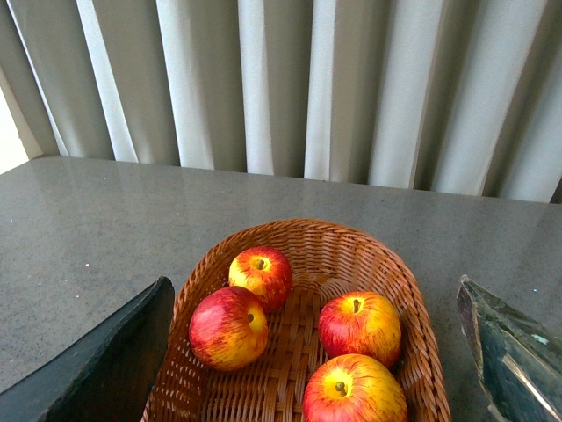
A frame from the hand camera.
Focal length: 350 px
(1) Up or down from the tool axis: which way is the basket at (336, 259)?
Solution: down
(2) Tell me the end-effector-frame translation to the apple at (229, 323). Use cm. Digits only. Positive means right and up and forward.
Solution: (-5.1, -15.6, 13.2)
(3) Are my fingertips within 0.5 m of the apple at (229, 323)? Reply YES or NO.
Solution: YES.
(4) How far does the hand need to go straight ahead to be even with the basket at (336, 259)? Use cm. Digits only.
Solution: 27.8
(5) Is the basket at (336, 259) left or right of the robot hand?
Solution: right
